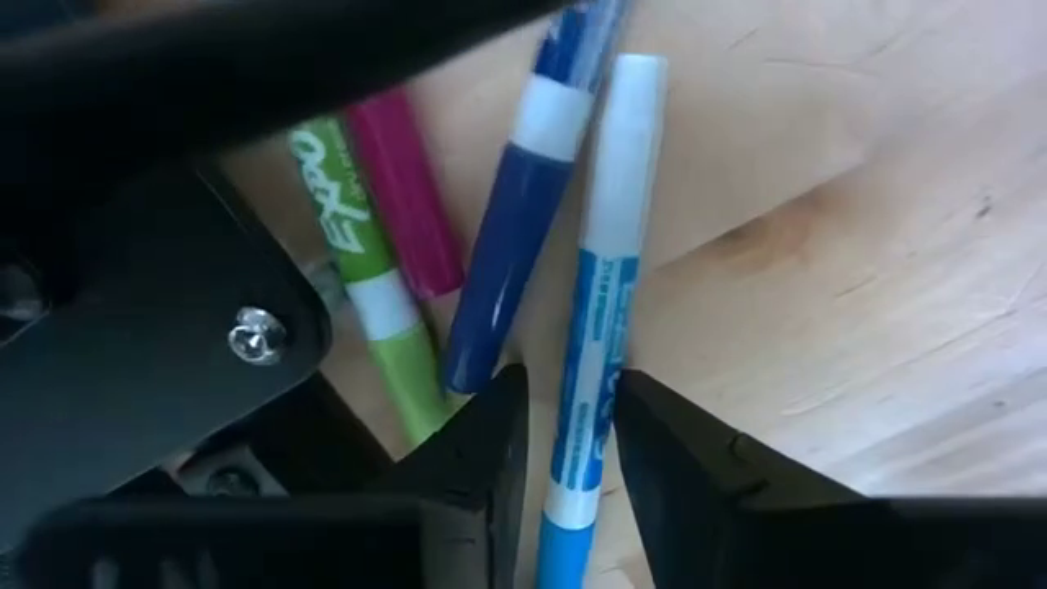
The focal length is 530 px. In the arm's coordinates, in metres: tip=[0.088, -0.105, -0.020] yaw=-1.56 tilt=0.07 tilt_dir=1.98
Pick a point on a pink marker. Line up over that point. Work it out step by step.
Pink marker: at (406, 193)
Spot straight below the gripper: (576, 391)
Offset right in the image ≈ -0.031 m
Offset up in the image ≈ 0.041 m
Image right, in the arm's axes = (cos(yaw), sin(yaw)) = (cos(-1.56), sin(-1.56)) = (0.011, -1.000)
Image up, in the arm's axes = (-sin(yaw), cos(yaw)) = (1.000, 0.011)
Move = offset right × image right + offset up × image up = -0.031 × (0.011, -1.000) + 0.041 × (1.000, 0.011) = (0.041, 0.031) m
Goal = tip + move = (0.088, -0.105) + (0.041, 0.031) = (0.129, -0.074) m
Distance to move = √(0.041² + 0.031²) = 0.051 m
Already lined up (within 0.02 m)? 0.051 ≥ 0.02, so no
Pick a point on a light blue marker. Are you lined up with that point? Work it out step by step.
Light blue marker: at (604, 280)
Spot straight below the gripper: (576, 391)
Offset right in the image ≈ 0.003 m
Offset up in the image ≈ 0.027 m
Image right, in the arm's axes = (cos(yaw), sin(yaw)) = (cos(-1.56), sin(-1.56)) = (0.011, -1.000)
Image up, in the arm's axes = (-sin(yaw), cos(yaw)) = (1.000, 0.011)
Move = offset right × image right + offset up × image up = 0.003 × (0.011, -1.000) + 0.027 × (1.000, 0.011) = (0.027, -0.003) m
Goal = tip + move = (0.088, -0.105) + (0.027, -0.003) = (0.115, -0.108) m
Distance to move = √(0.027² + (-0.003)²) = 0.027 m
Lined up (within 0.02 m)? 0.027 ≥ 0.02, so no
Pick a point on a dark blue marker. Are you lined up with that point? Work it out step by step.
Dark blue marker: at (511, 246)
Spot straight below the gripper: (576, 391)
Offset right in the image ≈ -0.013 m
Offset up in the image ≈ 0.033 m
Image right, in the arm's axes = (cos(yaw), sin(yaw)) = (cos(-1.56), sin(-1.56)) = (0.011, -1.000)
Image up, in the arm's axes = (-sin(yaw), cos(yaw)) = (1.000, 0.011)
Move = offset right × image right + offset up × image up = -0.013 × (0.011, -1.000) + 0.033 × (1.000, 0.011) = (0.033, 0.013) m
Goal = tip + move = (0.088, -0.105) + (0.033, 0.013) = (0.121, -0.092) m
Distance to move = √(0.033² + 0.013²) = 0.035 m
Lined up (within 0.02 m)? 0.035 ≥ 0.02, so no
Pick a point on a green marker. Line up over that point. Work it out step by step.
Green marker: at (363, 246)
Spot straight below the gripper: (576, 391)
Offset right in the image ≈ -0.039 m
Offset up in the image ≈ 0.032 m
Image right, in the arm's axes = (cos(yaw), sin(yaw)) = (cos(-1.56), sin(-1.56)) = (0.011, -1.000)
Image up, in the arm's axes = (-sin(yaw), cos(yaw)) = (1.000, 0.011)
Move = offset right × image right + offset up × image up = -0.039 × (0.011, -1.000) + 0.032 × (1.000, 0.011) = (0.032, 0.039) m
Goal = tip + move = (0.088, -0.105) + (0.032, 0.039) = (0.120, -0.066) m
Distance to move = √(0.032² + 0.039²) = 0.050 m
Already lined up (within 0.02 m)? 0.050 ≥ 0.02, so no
